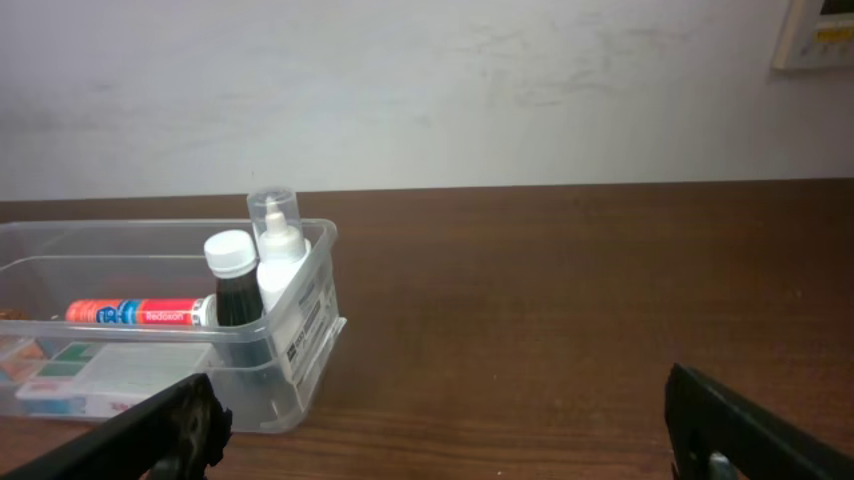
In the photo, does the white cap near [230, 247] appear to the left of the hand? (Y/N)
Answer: Y
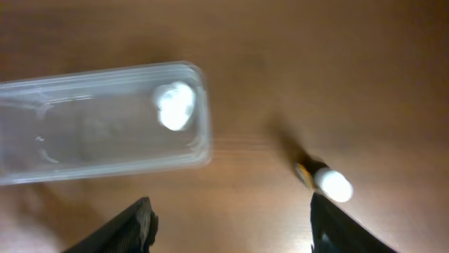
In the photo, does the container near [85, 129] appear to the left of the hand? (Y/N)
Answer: Y
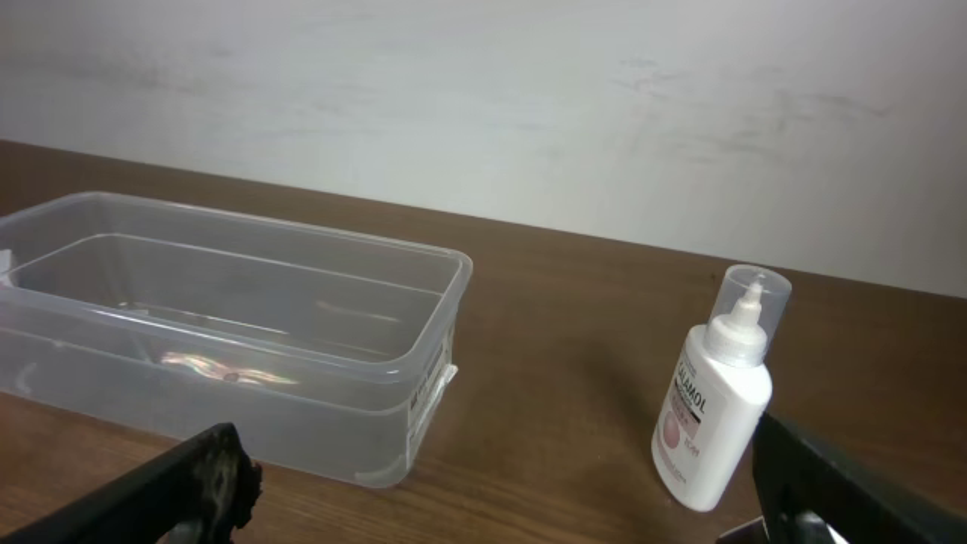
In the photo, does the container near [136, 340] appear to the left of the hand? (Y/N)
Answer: Y
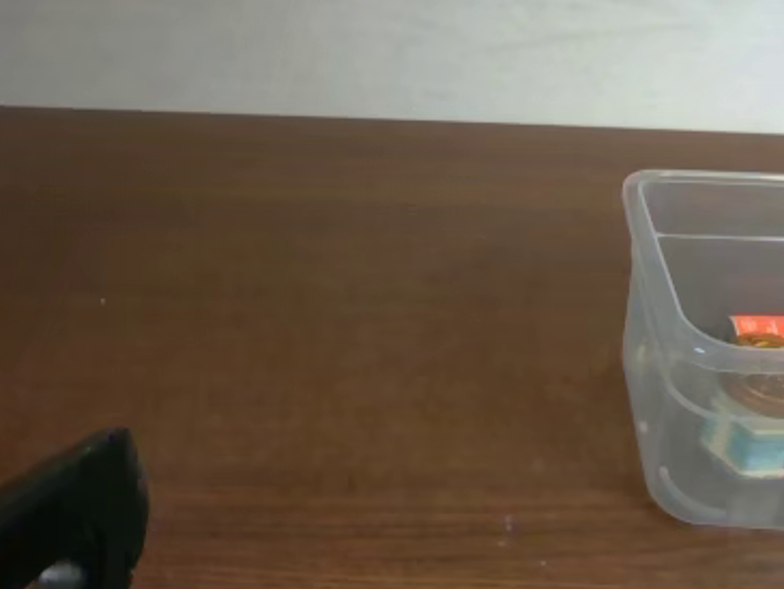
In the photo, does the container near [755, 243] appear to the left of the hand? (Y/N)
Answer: N
